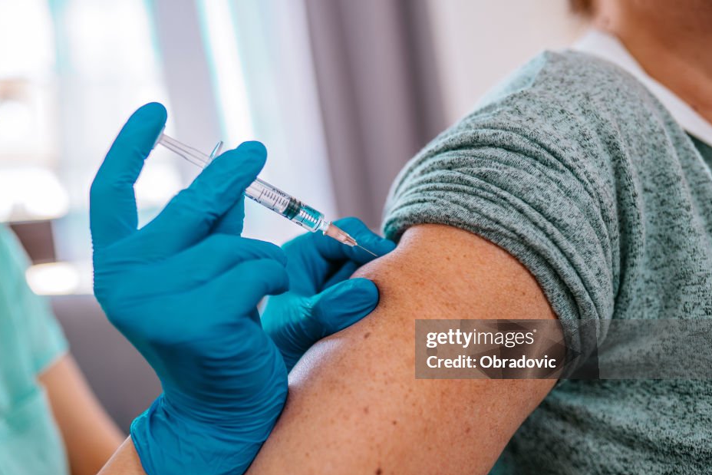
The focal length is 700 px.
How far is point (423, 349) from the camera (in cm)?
31.7
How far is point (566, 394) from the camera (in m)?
0.367
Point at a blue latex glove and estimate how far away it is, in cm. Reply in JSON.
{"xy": [191, 315], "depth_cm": 29.6}
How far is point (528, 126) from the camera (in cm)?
33.6
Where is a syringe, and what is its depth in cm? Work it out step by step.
Position in the image: (268, 196)
Edge pixels: (160, 136), (375, 255)
Apparent size = sqrt((375 - 160)^2 + (255 - 136)^2) = 246 px
Actual size ≈ 12.7 cm
Depth = focal length * actual size / apparent size = 700 * 12.7 / 246 = 36.1 cm
